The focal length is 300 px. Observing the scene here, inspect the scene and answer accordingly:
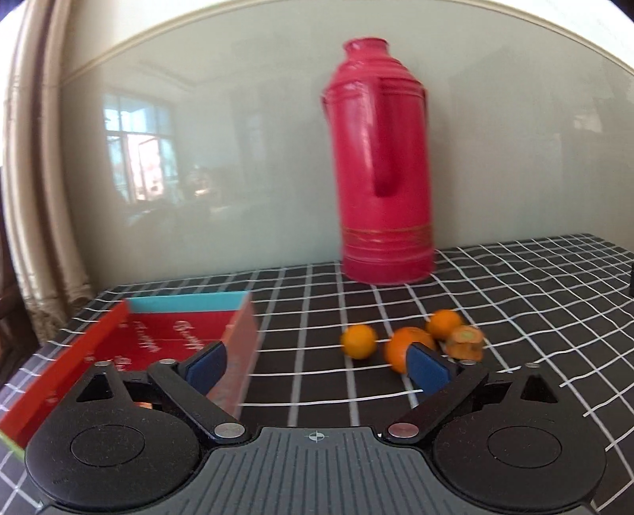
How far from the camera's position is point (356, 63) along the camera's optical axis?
1.042ft

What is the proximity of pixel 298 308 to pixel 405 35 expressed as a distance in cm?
51.7

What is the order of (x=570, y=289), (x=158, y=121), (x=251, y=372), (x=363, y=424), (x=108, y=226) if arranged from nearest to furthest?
(x=363, y=424) < (x=251, y=372) < (x=570, y=289) < (x=158, y=121) < (x=108, y=226)

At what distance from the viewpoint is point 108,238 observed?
52.6 cm

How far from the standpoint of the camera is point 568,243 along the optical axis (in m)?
0.446

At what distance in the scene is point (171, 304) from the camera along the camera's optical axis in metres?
0.298

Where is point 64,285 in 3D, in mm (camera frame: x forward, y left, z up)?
(455, 529, -26)

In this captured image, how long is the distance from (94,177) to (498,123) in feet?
2.759

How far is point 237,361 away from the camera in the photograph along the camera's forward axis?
0.227 meters

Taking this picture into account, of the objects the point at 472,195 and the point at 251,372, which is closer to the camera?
the point at 251,372

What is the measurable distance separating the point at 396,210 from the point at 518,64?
0.479 metres

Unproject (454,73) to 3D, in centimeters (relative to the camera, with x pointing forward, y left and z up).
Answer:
(41.5, -25.8, 37.4)

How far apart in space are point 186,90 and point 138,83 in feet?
0.408

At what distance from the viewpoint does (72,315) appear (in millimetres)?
469

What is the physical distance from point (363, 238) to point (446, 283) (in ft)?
0.425

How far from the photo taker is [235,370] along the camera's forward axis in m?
0.221

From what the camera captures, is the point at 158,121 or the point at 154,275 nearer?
the point at 158,121

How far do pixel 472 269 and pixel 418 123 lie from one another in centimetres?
22.8

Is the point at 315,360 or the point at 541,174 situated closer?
the point at 315,360

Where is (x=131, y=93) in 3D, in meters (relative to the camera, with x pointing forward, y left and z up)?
(0.428, 0.373, 0.365)

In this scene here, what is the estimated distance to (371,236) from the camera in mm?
388

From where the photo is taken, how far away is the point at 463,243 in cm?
52.2

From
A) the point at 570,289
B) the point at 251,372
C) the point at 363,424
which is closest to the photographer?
the point at 363,424
